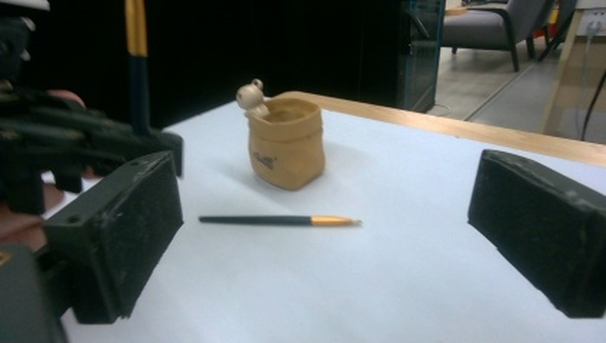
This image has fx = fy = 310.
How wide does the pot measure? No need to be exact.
About 8 cm
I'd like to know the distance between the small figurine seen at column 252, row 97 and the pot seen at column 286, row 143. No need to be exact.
About 6 cm
